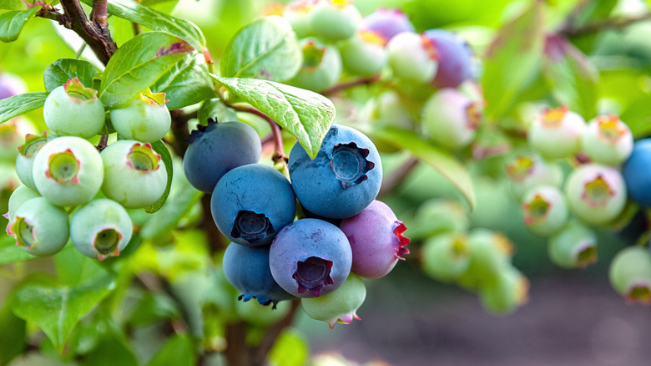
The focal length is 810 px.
measured distance the green leaf at column 287, row 108 to the point at column 91, row 33	4cm
Distance (the twig at column 274, row 131, the purple blueberry at column 337, row 174)	3cm
distance the unripe green blueberry at column 68, row 171 to the cluster of berries at column 302, row 241	4cm
